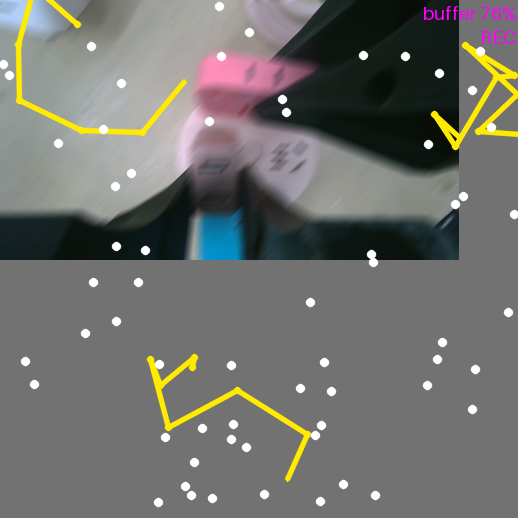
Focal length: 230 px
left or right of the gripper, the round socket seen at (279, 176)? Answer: Hmm, right.
